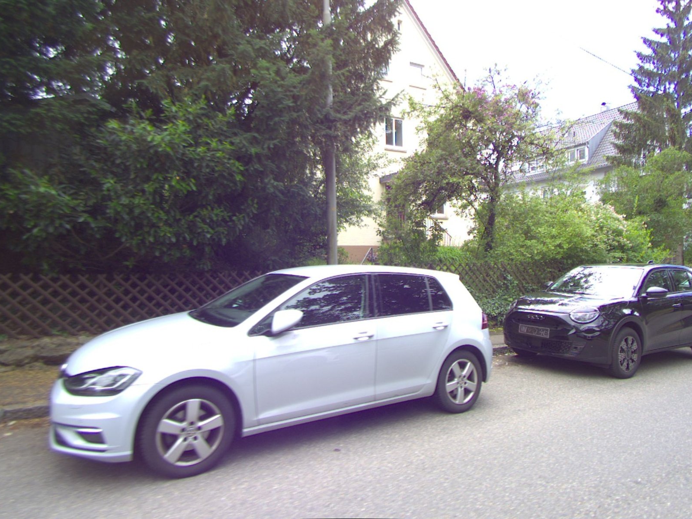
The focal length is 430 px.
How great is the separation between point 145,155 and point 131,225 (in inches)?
35.9

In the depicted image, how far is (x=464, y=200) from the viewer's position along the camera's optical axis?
13.5 meters

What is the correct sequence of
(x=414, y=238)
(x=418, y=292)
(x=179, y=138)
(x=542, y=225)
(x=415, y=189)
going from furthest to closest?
(x=414, y=238) > (x=415, y=189) > (x=542, y=225) > (x=179, y=138) > (x=418, y=292)

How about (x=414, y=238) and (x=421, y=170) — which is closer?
(x=421, y=170)

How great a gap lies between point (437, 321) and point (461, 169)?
7736 mm

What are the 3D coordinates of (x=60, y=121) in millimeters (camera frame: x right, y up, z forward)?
(-3315, 1536, 5025)

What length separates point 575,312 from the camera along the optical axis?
18.7 ft

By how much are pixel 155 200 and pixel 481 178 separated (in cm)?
776

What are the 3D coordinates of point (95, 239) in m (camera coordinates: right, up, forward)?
(-3.49, 0.26, 6.02)

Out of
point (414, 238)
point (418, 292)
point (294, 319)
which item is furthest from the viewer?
point (414, 238)

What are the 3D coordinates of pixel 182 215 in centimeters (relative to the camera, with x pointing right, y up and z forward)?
(-217, 56, 571)

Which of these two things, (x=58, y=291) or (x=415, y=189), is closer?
(x=58, y=291)

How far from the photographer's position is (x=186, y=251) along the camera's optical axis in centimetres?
603

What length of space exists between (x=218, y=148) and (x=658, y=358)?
7.37 metres

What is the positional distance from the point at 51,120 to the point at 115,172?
2.82ft

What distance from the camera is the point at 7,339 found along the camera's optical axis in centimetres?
515

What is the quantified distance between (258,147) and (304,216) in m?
1.82

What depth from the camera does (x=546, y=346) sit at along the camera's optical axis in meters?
5.83

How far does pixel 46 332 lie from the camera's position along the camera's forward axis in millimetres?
5461

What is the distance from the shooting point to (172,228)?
5640mm

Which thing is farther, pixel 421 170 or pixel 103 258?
pixel 421 170

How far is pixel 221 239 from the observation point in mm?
6162

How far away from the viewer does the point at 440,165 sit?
33.5ft
